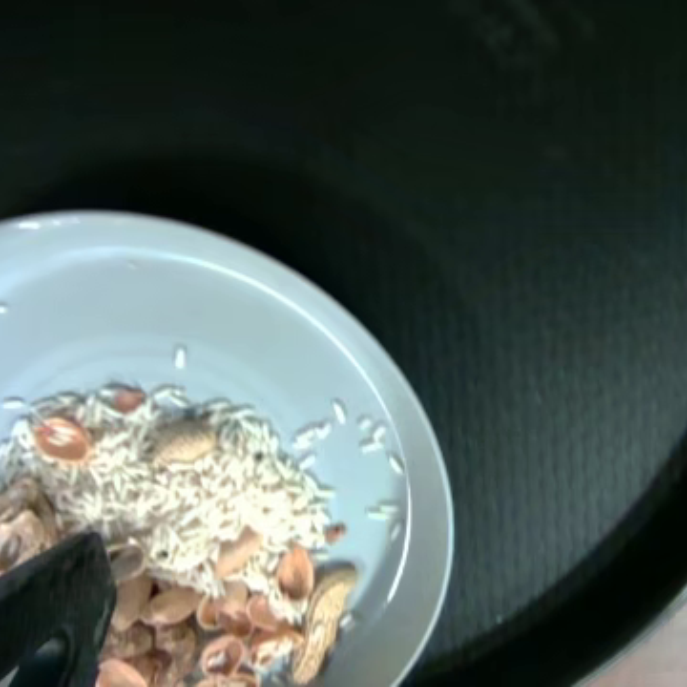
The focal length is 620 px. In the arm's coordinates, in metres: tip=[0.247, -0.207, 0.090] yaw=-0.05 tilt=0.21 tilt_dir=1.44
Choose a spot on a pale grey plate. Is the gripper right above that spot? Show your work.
Pale grey plate: at (48, 306)
Spot straight below the gripper: (409, 392)
Gap right in the picture ≈ -0.104 m
Gap up in the picture ≈ 0.022 m
Picture right, in the arm's axes = (cos(yaw), sin(yaw)) = (cos(-0.05), sin(-0.05)) = (0.999, -0.050)
Picture up, in the arm's axes = (-sin(yaw), cos(yaw)) = (0.050, 0.999)
Move = gap right * picture right + gap up * picture up = -0.104 * (0.999, -0.050) + 0.022 * (0.050, 0.999) = (-0.103, 0.027) m
New position = tip + move = (0.247, -0.207) + (-0.103, 0.027) = (0.144, -0.180) m
Distance to move = sqrt((-0.103)^2 + 0.027^2) = 0.106 m
Lined up (within 0.02 m)? 0.106 >= 0.02, so no
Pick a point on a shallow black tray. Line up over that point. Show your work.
Shallow black tray: at (554, 178)
Spot straight below the gripper: (409, 392)
Gap right in the picture ≈ 0.040 m
Gap up in the picture ≈ 0.059 m
Picture right, in the arm's axes = (cos(yaw), sin(yaw)) = (cos(-0.05), sin(-0.05)) = (0.999, -0.050)
Picture up, in the arm's axes = (-sin(yaw), cos(yaw)) = (0.050, 0.999)
Move = gap right * picture right + gap up * picture up = 0.040 * (0.999, -0.050) + 0.059 * (0.050, 0.999) = (0.043, 0.057) m
New position = tip + move = (0.247, -0.207) + (0.043, 0.057) = (0.290, -0.150) m
Distance to move = sqrt(0.043^2 + 0.057^2) = 0.071 m
Lined up to begin with (within 0.02 m)? 0.071 >= 0.02, so no
